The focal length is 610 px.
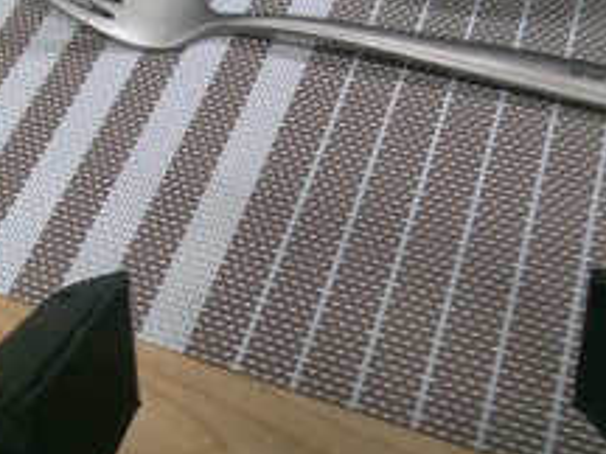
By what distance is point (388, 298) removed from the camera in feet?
0.434

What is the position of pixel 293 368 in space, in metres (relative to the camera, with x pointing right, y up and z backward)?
(-0.002, -0.030, -0.127)

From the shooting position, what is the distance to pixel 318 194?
5.72 inches

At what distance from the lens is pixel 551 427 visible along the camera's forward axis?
117mm

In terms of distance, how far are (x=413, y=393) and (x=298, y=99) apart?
79mm

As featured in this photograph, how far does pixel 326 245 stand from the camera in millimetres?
139

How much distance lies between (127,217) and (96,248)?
0.010m

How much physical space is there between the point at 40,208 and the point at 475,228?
105 mm

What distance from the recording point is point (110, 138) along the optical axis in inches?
6.24

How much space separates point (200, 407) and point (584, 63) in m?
0.121

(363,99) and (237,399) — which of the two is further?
(363,99)

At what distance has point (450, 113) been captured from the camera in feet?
0.499

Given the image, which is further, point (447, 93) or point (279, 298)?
point (447, 93)

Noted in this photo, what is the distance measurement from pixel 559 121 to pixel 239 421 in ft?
0.336

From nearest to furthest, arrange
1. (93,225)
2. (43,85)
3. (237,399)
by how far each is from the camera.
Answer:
1. (237,399)
2. (93,225)
3. (43,85)

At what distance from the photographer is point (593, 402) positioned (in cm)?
9.7

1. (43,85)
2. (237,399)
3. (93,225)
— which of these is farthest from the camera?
(43,85)

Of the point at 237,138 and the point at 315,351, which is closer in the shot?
the point at 315,351

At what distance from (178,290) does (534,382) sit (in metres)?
0.079

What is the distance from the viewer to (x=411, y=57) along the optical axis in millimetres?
156

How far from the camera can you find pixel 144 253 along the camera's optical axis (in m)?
0.143

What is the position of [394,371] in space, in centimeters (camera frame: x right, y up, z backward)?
(1.9, -3.0, -12.5)

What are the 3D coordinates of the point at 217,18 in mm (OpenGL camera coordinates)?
(-23, 57, -169)
